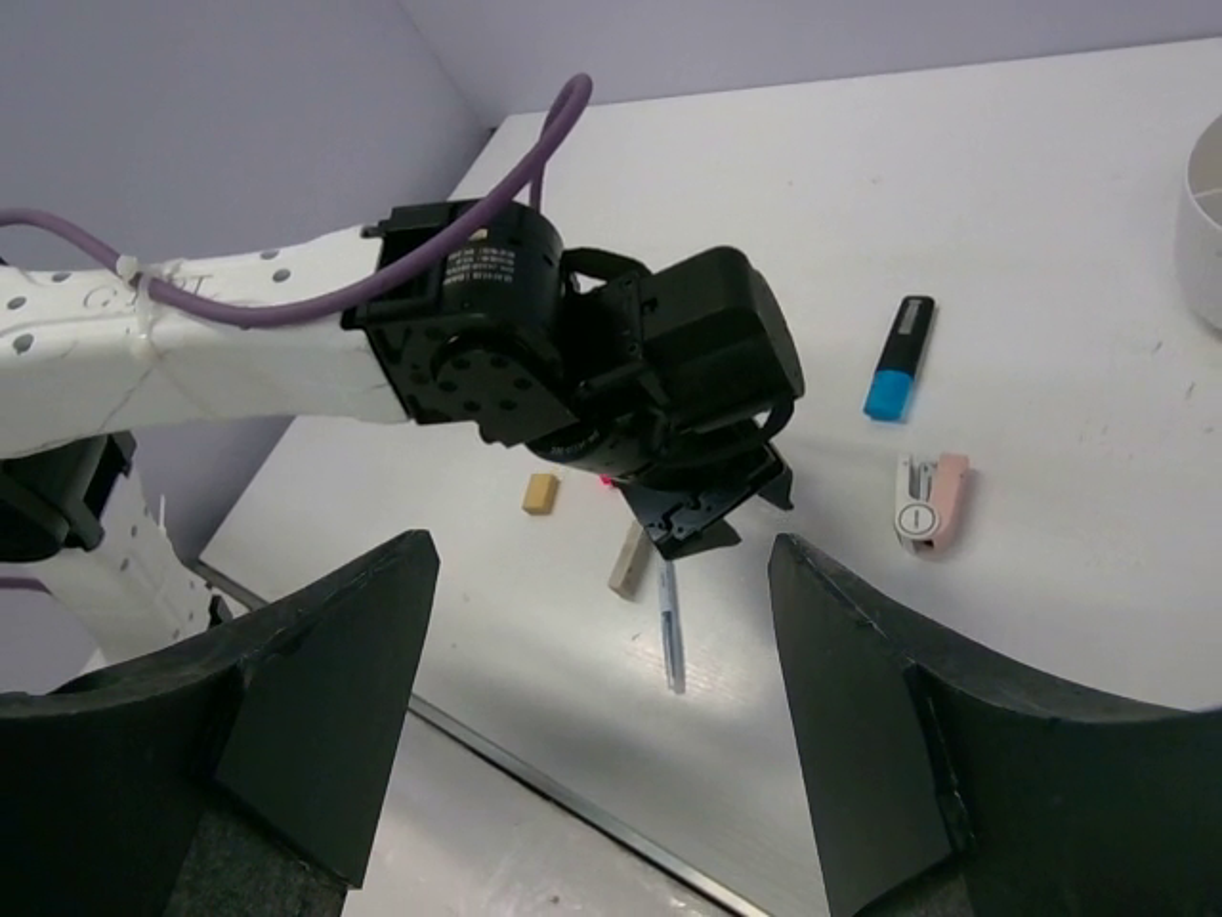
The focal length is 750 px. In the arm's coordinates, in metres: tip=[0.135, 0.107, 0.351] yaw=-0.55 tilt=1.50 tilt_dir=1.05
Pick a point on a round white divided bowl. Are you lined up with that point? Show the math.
Round white divided bowl: at (1190, 237)
Where the gripper would land, going straight down: (910, 818)
Gap right in the image ≈ 0.222 m
Gap up in the image ≈ 0.269 m
Image right, in the arm's axes = (cos(yaw), sin(yaw)) = (cos(-0.55), sin(-0.55)) = (0.853, -0.523)
Image up, in the arm's axes = (-sin(yaw), cos(yaw)) = (0.523, 0.853)
Move = gap right * image right + gap up * image up = 0.222 * (0.853, -0.523) + 0.269 * (0.523, 0.853) = (0.330, 0.113) m
New position = tip + move = (0.135, 0.107) + (0.330, 0.113) = (0.465, 0.220) m
Distance to move = sqrt(0.330^2 + 0.113^2) = 0.349 m
Lined up (within 0.02 m)? 0.349 >= 0.02, so no
